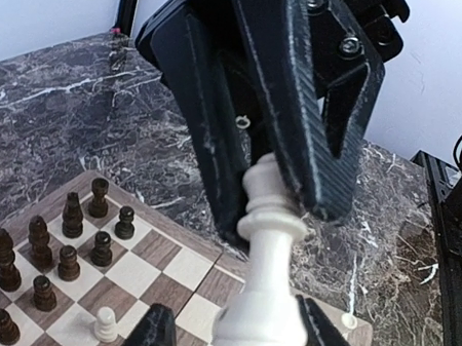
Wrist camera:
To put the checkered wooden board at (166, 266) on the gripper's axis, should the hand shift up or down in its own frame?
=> Down
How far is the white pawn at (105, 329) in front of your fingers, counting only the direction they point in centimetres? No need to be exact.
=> Approximately 5 cm
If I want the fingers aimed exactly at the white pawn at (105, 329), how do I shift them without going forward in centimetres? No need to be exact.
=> Left: 7 cm, down: 9 cm
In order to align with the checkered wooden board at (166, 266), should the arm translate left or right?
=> Left
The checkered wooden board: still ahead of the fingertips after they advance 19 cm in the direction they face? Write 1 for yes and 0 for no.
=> 0
